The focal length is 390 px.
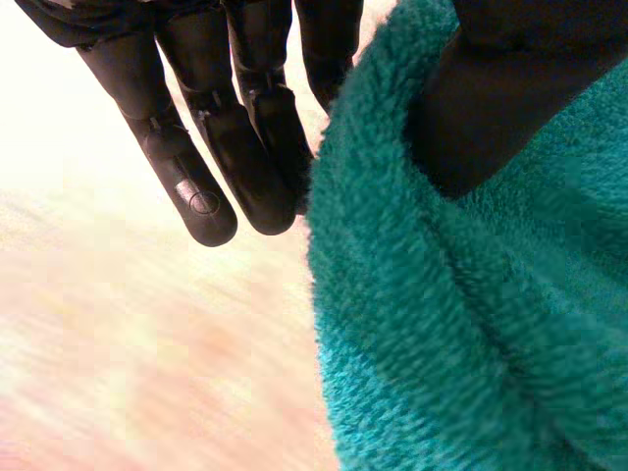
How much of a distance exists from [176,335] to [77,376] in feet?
0.459

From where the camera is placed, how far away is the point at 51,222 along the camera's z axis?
0.548 meters

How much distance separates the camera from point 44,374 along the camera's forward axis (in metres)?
0.510

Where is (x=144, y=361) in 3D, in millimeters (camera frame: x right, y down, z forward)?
(-229, 165, 515)

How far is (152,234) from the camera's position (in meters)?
0.548

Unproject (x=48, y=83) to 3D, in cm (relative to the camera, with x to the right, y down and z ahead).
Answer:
(-41.2, -24.0, 59.0)

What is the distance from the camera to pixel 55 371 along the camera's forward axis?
51.0 centimetres

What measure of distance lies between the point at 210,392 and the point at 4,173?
440 millimetres

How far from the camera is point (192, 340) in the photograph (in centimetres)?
52.1

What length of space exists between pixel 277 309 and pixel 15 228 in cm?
39.3

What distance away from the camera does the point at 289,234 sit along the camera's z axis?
55.0cm

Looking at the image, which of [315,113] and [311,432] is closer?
[311,432]

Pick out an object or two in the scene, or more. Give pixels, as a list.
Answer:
- green towel (442, 324)

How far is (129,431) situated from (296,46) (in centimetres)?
60.7

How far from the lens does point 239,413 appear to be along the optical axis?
504mm

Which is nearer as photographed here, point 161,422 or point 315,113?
point 161,422

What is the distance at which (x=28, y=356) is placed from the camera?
1.683 ft
